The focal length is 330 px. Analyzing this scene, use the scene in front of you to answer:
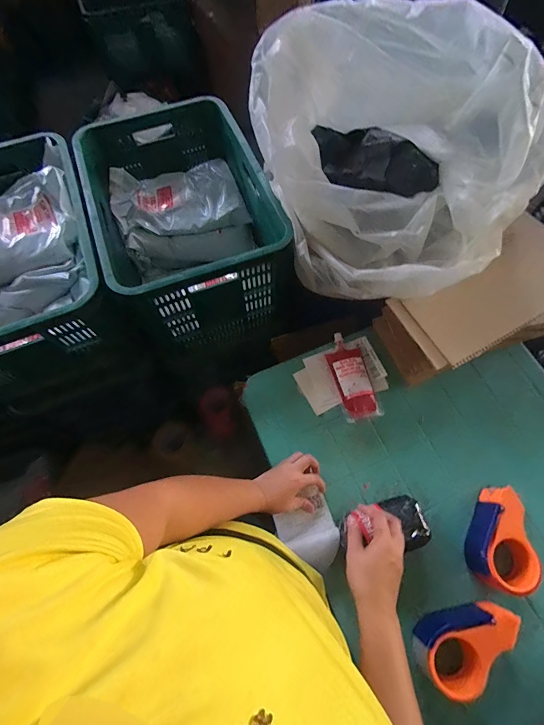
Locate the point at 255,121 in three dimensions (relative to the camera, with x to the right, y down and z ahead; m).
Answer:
(-0.029, -0.430, 0.598)

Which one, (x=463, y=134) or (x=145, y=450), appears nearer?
(x=463, y=134)

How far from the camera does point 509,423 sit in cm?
70.2

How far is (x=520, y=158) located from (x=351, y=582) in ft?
2.16

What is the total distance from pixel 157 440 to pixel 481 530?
922 mm

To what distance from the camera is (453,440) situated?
690mm

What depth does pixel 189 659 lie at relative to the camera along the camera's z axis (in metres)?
0.18

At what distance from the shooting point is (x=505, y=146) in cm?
52.1

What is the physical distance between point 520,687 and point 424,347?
21.61 inches

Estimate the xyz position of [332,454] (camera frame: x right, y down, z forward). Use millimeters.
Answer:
(121, 182, 667)

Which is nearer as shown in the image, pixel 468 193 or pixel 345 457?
pixel 468 193

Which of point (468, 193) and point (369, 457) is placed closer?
point (468, 193)

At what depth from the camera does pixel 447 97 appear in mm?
588

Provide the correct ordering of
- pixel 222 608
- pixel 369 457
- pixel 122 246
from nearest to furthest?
pixel 222 608
pixel 369 457
pixel 122 246

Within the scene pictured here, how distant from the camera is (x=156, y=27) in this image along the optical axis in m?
1.73

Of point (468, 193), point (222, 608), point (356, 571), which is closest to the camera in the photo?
point (222, 608)

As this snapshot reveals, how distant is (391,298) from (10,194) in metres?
0.92

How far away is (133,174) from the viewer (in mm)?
899

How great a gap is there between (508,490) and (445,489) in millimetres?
102

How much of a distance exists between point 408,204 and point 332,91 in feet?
0.92

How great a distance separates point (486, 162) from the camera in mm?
564

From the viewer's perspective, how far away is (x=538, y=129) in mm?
511

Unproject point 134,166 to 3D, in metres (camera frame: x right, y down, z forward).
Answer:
(-0.365, -0.520, 0.889)
